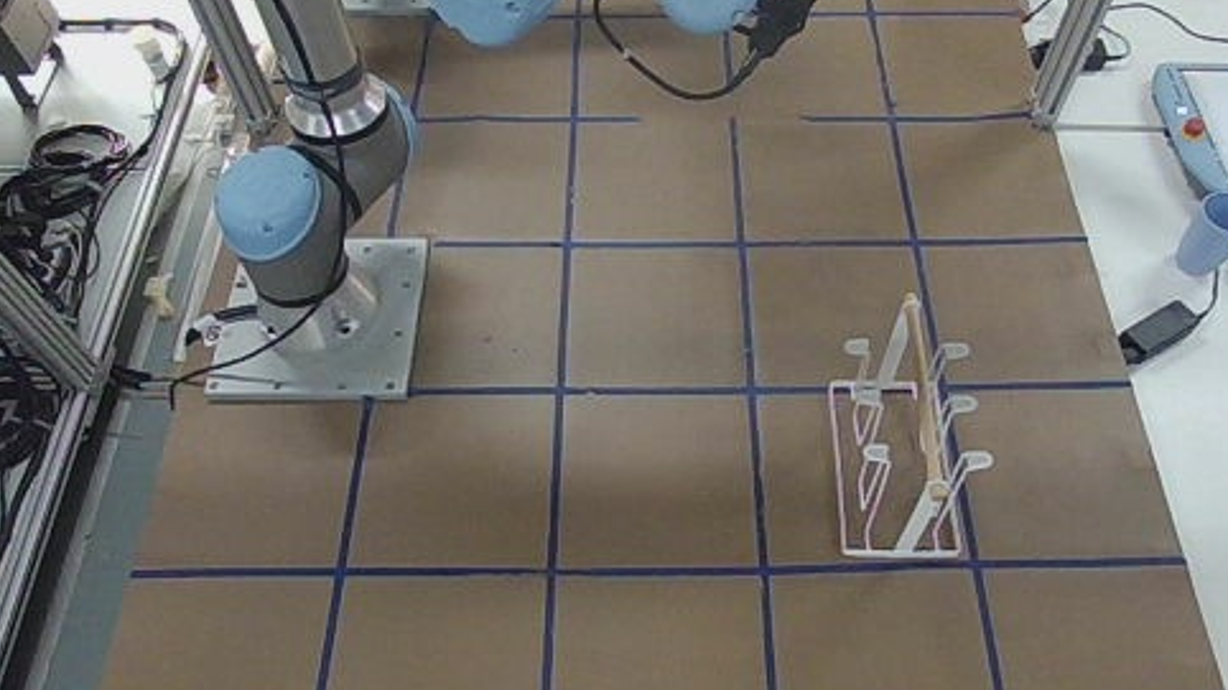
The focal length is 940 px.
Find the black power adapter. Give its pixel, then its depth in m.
(1165, 324), 1.289 m
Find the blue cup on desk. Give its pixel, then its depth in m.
(1224, 220), 1.302 m
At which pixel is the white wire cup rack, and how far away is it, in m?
(900, 474), 1.113 m
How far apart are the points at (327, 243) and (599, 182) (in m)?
0.432
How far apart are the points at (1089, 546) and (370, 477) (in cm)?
83.6
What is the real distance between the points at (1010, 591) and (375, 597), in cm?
70.6
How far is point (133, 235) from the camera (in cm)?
216.7
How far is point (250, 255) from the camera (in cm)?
104.9
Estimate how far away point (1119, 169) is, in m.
1.462
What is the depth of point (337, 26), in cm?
97.4
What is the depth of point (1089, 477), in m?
1.115
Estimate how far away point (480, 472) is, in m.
1.125
